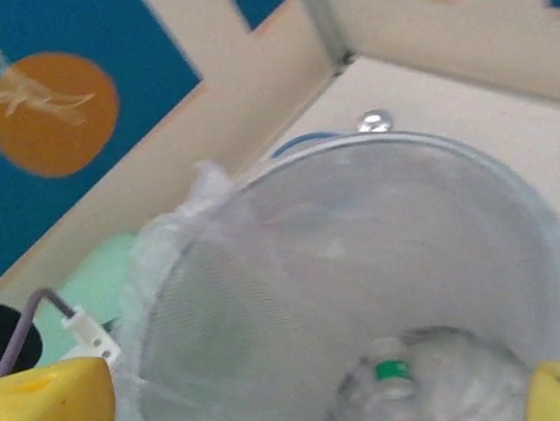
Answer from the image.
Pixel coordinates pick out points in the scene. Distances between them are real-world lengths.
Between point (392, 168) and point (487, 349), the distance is 254 millimetres.
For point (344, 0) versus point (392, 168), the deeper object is point (344, 0).
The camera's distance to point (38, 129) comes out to 700 millimetres.
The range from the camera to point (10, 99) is 668 millimetres.
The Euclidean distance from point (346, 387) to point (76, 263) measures 455 millimetres.
